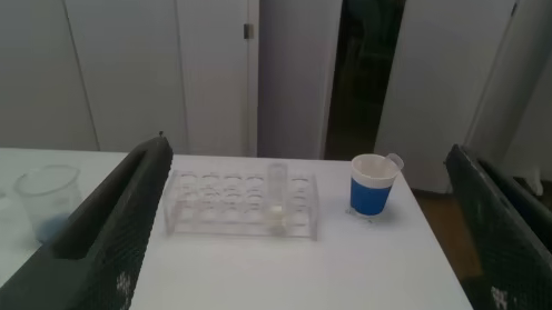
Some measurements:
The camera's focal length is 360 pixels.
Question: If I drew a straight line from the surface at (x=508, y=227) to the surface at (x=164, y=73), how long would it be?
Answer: around 145.0 centimeters

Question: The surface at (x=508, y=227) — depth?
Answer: around 8.8 centimeters

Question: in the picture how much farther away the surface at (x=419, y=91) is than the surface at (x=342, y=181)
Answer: around 86.3 centimeters

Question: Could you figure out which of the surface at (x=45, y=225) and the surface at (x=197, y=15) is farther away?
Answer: the surface at (x=197, y=15)

